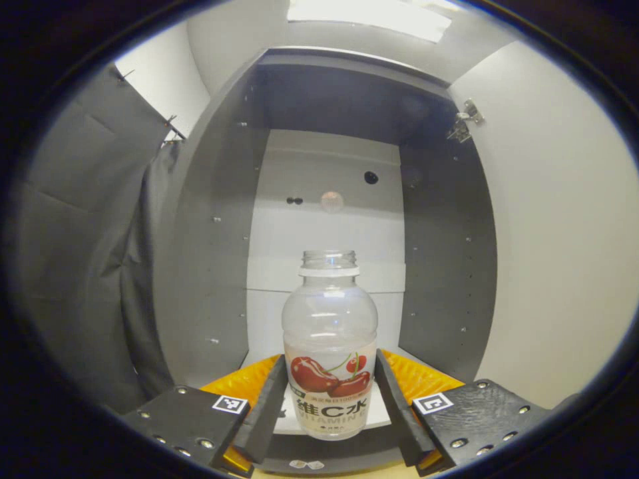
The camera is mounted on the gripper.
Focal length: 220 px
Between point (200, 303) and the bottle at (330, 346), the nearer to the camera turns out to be the bottle at (330, 346).
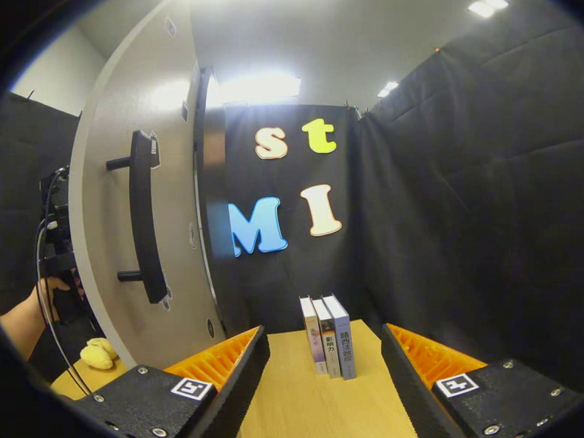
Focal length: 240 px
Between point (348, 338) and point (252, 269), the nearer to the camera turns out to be point (348, 338).
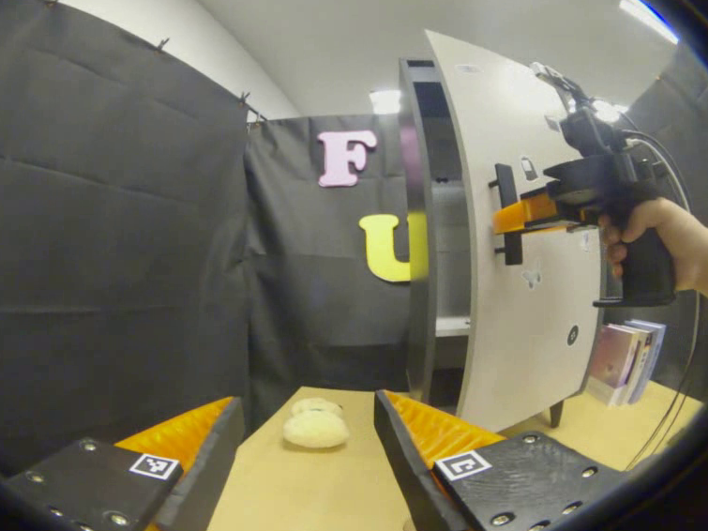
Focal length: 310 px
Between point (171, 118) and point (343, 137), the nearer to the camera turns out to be point (171, 118).
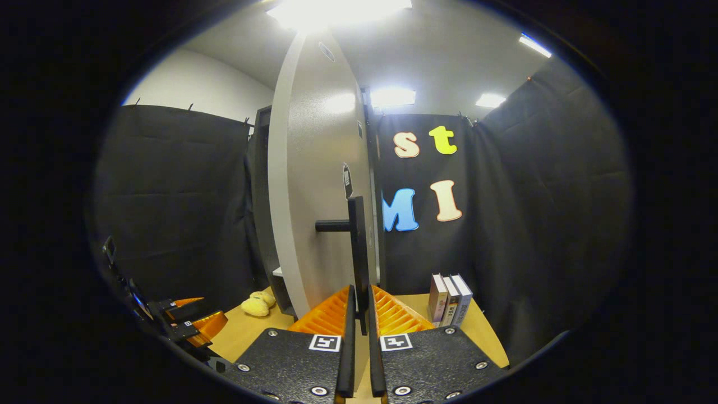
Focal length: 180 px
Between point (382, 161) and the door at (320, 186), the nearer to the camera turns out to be the door at (320, 186).
